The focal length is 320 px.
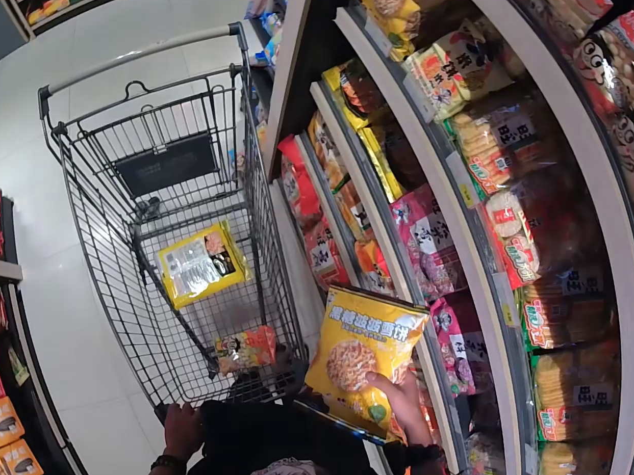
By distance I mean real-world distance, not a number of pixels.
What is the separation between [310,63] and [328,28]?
130 millimetres

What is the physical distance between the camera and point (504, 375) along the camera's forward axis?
0.44 metres

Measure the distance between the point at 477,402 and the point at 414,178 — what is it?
0.61 m

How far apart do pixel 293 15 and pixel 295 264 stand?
1.05 m

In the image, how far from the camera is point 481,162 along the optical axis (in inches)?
16.93

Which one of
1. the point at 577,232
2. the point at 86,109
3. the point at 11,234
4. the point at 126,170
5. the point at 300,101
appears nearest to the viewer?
the point at 577,232

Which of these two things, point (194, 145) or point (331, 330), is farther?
point (194, 145)

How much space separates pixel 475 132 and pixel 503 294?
264 millimetres

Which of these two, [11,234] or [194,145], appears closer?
[194,145]

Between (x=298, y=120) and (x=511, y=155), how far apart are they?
2.362 ft

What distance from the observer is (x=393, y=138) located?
74.5 centimetres

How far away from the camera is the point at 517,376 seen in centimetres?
43.5

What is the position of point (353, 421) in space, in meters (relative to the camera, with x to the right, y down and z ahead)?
(0.070, 0.318, 0.476)

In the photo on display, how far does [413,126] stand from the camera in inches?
19.71

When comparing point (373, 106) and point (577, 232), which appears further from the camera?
point (373, 106)

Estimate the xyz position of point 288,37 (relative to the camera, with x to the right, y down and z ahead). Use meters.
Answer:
(-0.058, -0.477, 0.639)

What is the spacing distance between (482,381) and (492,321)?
0.25 m

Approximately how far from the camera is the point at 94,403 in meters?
1.72

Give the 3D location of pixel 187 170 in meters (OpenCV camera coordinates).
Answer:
(-0.348, -0.183, 0.790)

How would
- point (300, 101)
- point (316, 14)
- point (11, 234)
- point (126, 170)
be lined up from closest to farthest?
1. point (316, 14)
2. point (126, 170)
3. point (300, 101)
4. point (11, 234)

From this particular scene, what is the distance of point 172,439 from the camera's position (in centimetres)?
49.5

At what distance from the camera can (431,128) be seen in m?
0.49

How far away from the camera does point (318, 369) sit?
521mm
